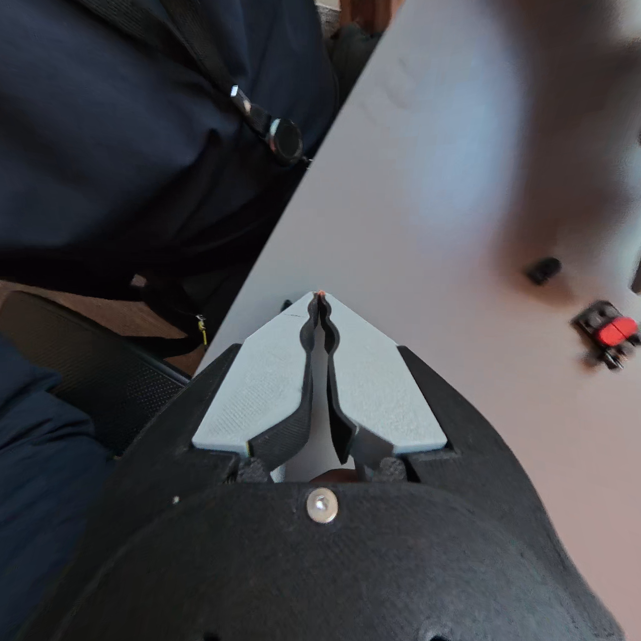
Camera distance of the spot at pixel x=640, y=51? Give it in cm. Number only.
13.5

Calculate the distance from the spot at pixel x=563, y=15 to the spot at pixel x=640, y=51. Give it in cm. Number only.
4.2

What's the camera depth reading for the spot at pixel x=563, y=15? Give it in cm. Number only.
14.3

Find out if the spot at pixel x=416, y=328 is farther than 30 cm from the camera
No.

